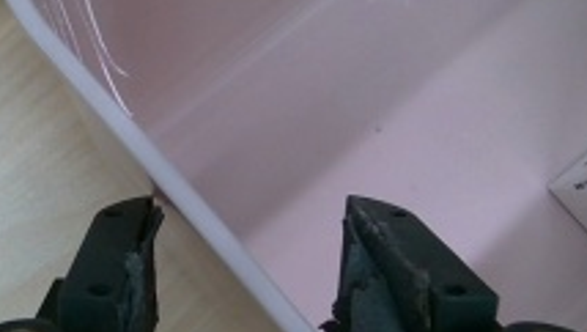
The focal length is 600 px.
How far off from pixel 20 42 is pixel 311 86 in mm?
102

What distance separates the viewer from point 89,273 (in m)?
0.077

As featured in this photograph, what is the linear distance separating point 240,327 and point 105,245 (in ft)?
0.365

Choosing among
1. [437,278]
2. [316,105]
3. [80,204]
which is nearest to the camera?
[437,278]

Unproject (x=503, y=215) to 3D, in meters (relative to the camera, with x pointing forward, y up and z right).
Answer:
(0.213, -0.017, 0.069)

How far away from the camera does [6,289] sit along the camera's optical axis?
0.178m

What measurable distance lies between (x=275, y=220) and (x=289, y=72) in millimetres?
52

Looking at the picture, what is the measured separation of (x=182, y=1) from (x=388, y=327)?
14.1 centimetres

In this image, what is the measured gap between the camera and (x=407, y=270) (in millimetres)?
86

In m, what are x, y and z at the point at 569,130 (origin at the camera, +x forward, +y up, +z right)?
(0.226, 0.012, 0.094)

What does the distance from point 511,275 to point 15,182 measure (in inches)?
6.60

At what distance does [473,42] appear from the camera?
22.7 centimetres

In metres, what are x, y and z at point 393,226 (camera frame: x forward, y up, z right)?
(0.098, -0.010, 0.016)

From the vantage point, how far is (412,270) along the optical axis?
0.278ft

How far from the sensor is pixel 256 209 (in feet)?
0.644

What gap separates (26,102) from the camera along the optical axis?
0.636 feet

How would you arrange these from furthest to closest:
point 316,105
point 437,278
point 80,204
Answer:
1. point 316,105
2. point 80,204
3. point 437,278

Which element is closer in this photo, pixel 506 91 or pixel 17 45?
pixel 17 45

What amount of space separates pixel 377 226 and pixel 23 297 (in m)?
0.131

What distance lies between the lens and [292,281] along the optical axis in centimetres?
19.2

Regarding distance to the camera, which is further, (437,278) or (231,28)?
(231,28)

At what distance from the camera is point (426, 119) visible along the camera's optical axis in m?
0.216
